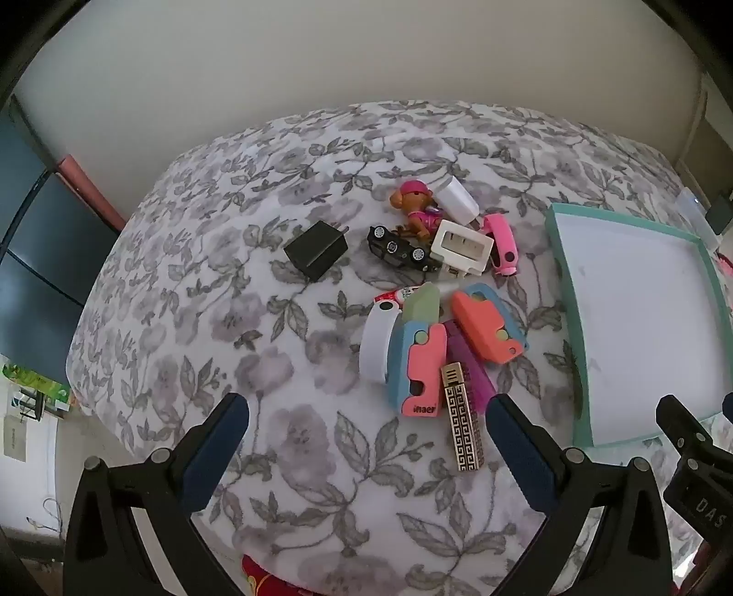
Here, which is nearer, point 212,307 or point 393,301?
point 393,301

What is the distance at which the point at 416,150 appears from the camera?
1.071ft

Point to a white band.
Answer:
(377, 344)

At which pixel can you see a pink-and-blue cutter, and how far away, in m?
(417, 366), 0.196 m

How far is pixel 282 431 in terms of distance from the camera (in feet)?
0.726

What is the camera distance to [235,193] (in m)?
0.397

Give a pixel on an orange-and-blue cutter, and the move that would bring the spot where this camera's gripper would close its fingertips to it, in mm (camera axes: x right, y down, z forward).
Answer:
(490,325), offset (96, -27, 71)

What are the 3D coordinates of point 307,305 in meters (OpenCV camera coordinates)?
(-0.056, -0.010, 0.270)

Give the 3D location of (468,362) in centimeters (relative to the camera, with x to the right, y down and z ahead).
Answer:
(8.0, 3.7, 20.7)

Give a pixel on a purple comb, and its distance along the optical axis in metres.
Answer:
[467,366], 0.201 metres

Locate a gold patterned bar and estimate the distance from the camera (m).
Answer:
[463, 417], 0.178 m

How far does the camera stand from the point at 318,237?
0.887ft

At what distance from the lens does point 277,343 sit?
0.259 meters

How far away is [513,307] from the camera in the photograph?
22.3 centimetres

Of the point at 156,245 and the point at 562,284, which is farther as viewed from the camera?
the point at 156,245

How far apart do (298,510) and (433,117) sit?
1.800ft

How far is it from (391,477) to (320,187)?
334 millimetres

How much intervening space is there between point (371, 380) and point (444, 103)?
1.615ft

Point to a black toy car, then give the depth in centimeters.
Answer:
(401, 250), 23.9 centimeters

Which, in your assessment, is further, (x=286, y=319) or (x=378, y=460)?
(x=286, y=319)

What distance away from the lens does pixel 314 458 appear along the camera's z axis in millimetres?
206

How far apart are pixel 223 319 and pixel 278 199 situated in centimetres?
17.3

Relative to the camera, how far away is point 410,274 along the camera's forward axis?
260mm
